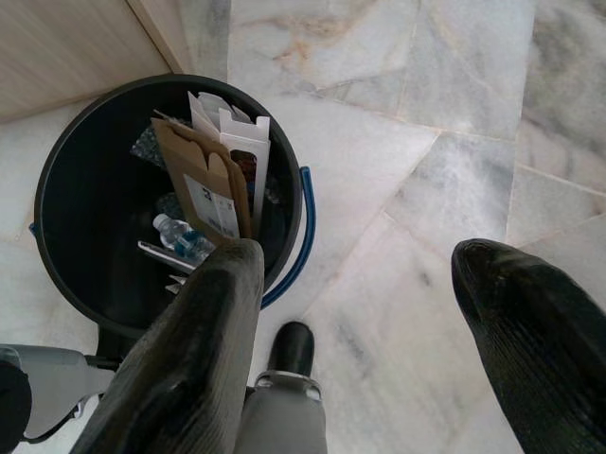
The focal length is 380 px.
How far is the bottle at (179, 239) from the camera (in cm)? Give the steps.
Physical size ≈ 4.4 cm
Opposite edges: (173, 249), (189, 226)
Apparent size = √((189 - 173)² + (249 - 226)²) = 28 px
Distance = focal length × physical size / apparent size = 380 × 4.4 / 28 = 59.7 cm
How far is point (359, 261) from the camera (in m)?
0.66
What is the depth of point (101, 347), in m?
0.62
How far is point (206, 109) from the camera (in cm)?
43.1
